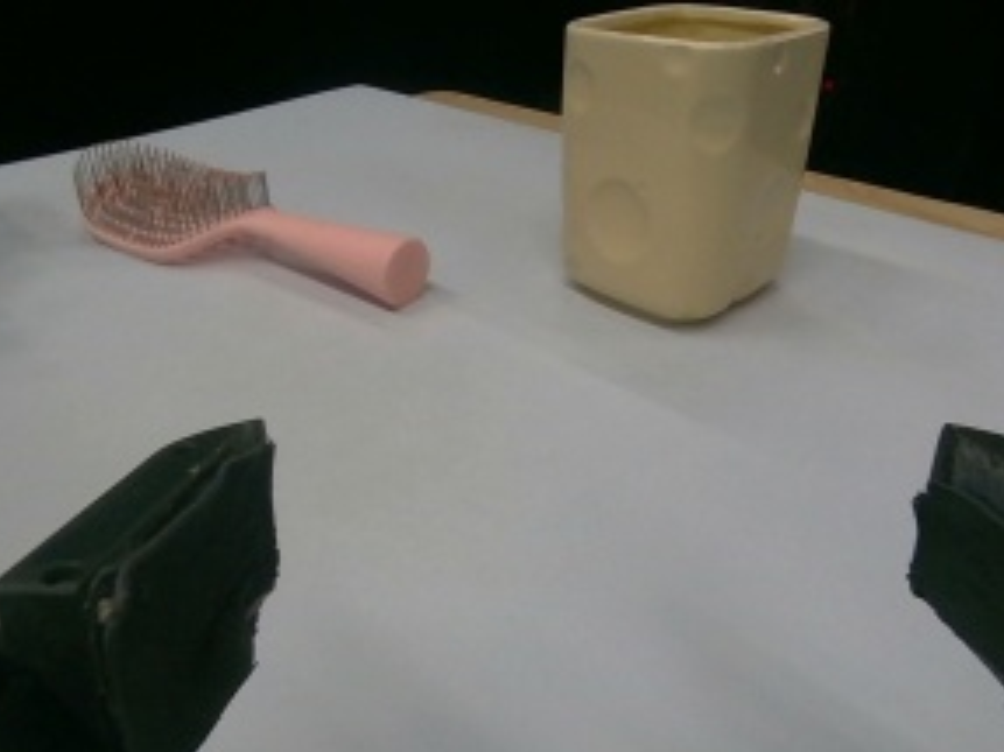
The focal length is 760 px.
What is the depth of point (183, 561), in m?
0.071
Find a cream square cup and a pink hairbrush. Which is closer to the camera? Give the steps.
Cream square cup: pixel (687, 155), depth ≈ 27.1 cm
Pink hairbrush: pixel (239, 218), depth ≈ 37.3 cm
Comparison: 27.1 < 37.3
Closer: cream square cup
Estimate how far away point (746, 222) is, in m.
0.295
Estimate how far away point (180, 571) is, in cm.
7.1
